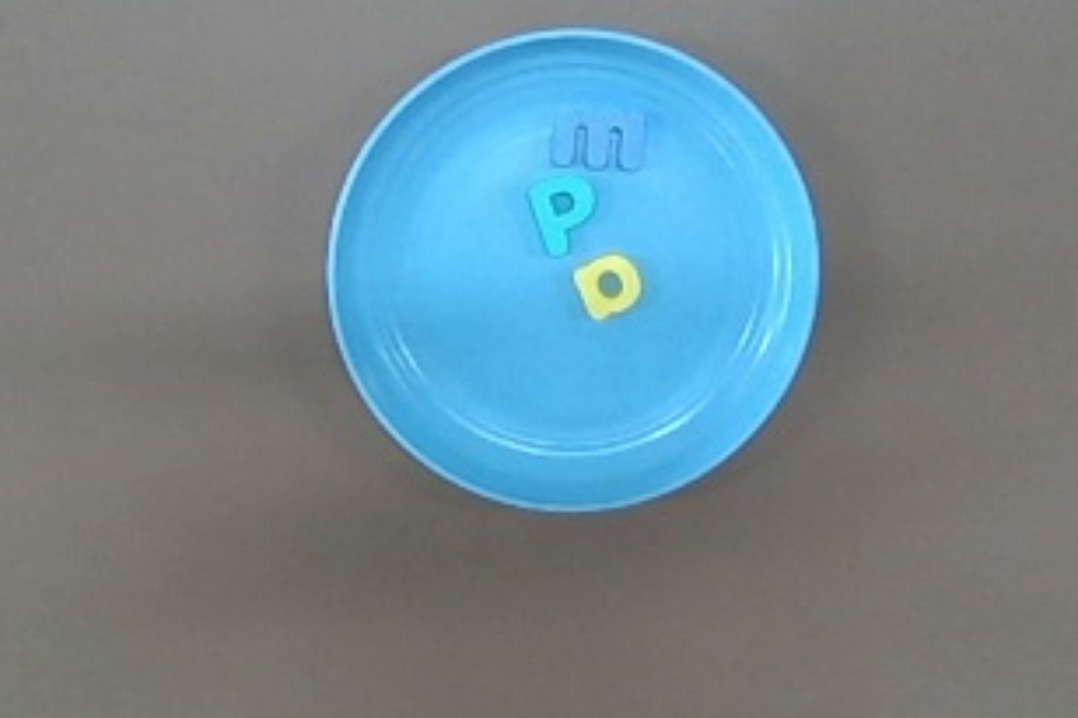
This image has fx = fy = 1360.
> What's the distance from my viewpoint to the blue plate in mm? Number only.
557
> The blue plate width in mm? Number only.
194
